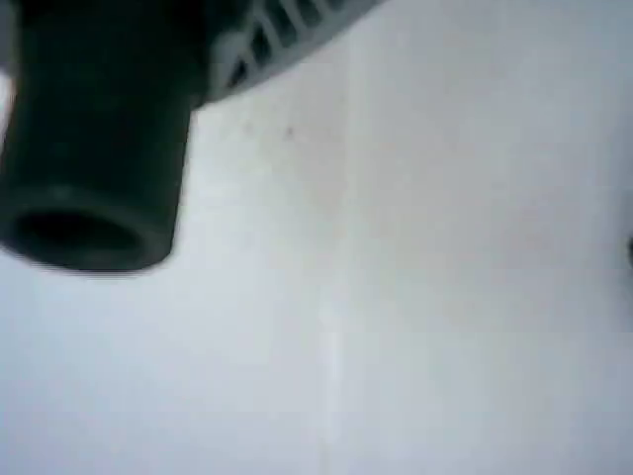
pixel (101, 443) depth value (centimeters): 21.4
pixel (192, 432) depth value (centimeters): 21.5
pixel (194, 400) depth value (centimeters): 22.2
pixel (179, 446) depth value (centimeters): 21.3
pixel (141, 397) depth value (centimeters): 22.2
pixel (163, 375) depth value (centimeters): 22.6
